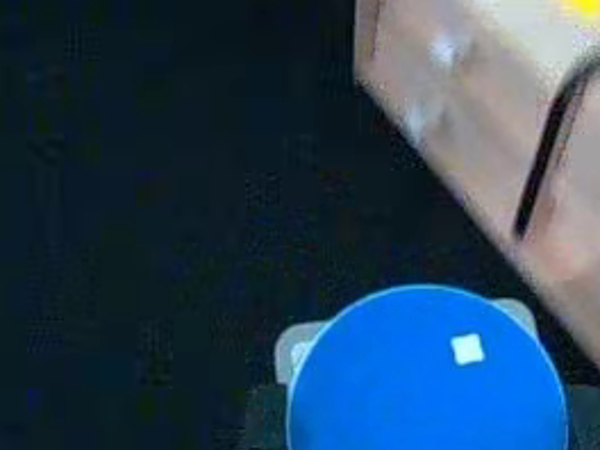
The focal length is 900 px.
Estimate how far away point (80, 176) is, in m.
0.35
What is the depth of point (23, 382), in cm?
29.5
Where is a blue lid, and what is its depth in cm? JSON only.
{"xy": [428, 412], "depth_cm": 15.0}
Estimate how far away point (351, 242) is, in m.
0.34
